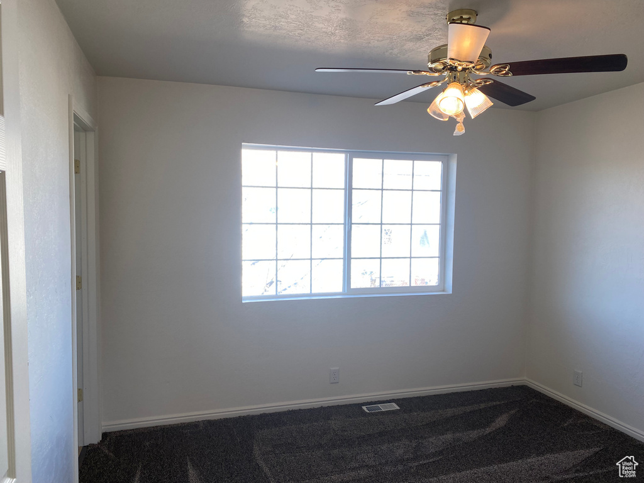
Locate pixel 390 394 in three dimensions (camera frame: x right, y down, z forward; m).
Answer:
(0.57, 1.26, 3.47)

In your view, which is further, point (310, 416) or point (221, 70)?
point (310, 416)

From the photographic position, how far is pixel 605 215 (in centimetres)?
313

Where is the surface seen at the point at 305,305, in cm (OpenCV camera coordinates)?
(-13, 50, 327)

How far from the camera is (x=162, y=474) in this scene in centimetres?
241

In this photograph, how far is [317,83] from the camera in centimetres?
292

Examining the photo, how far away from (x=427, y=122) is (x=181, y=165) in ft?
6.51

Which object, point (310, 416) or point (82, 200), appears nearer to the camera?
point (82, 200)

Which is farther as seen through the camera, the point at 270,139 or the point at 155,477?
the point at 270,139

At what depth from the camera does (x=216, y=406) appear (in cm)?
312

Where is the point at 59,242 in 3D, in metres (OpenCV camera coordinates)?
(-1.19, 0.00, 1.90)

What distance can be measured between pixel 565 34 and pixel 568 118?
1.57m

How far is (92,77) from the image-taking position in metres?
2.67

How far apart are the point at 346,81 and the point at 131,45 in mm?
1326

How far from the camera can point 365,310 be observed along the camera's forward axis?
134 inches

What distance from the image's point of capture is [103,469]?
8.03ft

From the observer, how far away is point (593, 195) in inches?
126

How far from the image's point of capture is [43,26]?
5.44 ft

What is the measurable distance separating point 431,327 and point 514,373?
98 cm

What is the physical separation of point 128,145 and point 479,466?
305 centimetres

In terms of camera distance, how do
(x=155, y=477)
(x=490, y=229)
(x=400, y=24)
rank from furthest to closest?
(x=490, y=229) → (x=155, y=477) → (x=400, y=24)

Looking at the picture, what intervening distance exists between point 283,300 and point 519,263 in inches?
84.6

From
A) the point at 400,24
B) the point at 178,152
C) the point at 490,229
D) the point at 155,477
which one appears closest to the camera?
the point at 400,24
